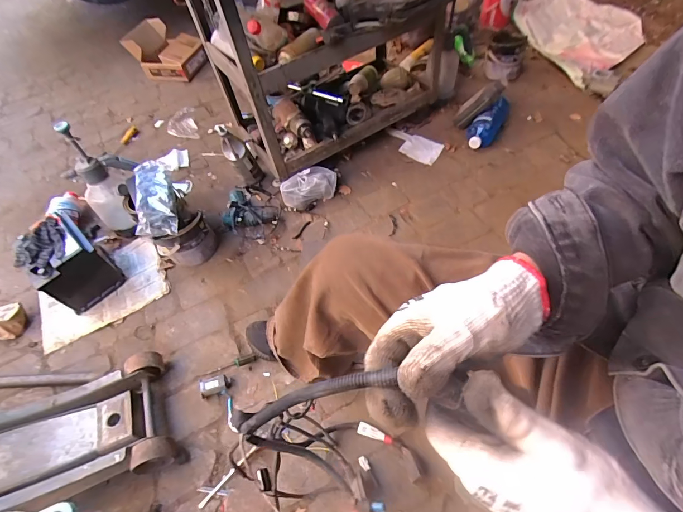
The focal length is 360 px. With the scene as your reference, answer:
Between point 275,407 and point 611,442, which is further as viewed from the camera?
point 611,442

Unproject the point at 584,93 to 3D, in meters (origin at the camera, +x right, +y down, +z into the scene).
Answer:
(0.984, -0.659, 1.466)

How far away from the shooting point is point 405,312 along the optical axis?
10.71 inches

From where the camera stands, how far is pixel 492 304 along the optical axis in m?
0.250

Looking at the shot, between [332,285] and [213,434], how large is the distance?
1.887 ft

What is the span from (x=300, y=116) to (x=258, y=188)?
0.876ft

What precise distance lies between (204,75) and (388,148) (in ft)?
3.109

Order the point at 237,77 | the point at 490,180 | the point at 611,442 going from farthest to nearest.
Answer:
1. the point at 490,180
2. the point at 237,77
3. the point at 611,442

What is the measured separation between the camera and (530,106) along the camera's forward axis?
1.458m

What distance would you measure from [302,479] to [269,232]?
2.239 ft

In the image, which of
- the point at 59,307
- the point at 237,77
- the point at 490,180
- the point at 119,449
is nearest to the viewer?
the point at 119,449

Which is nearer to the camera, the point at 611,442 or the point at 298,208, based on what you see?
the point at 611,442

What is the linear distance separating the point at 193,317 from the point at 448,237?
0.770m

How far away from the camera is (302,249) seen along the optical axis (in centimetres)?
108.6

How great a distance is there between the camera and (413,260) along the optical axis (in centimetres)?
48.5

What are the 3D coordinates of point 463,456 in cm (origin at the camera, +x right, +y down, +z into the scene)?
(7.9, 12.9, 23.3)

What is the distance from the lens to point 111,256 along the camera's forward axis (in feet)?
3.785

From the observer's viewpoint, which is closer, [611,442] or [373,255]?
[611,442]

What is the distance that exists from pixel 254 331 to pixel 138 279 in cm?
45.5

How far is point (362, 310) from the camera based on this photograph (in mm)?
517

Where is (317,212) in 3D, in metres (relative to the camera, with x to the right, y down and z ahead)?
(-0.080, -0.142, 1.189)

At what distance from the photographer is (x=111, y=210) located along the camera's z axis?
1.095m

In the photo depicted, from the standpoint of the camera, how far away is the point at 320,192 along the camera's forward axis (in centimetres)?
116.9
